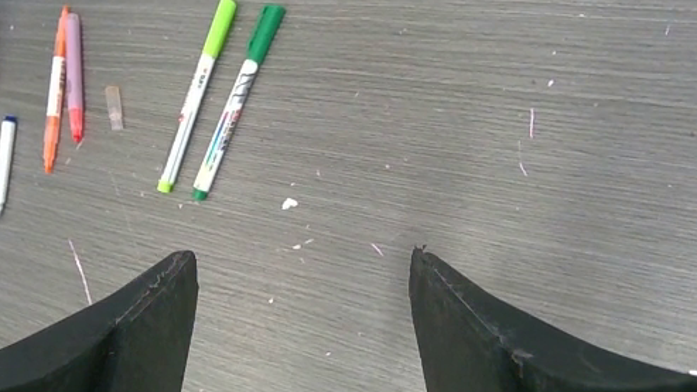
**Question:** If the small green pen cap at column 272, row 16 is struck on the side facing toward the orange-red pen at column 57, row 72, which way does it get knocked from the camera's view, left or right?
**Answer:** Right.

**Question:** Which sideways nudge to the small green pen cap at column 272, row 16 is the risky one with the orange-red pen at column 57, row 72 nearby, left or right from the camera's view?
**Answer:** Left.

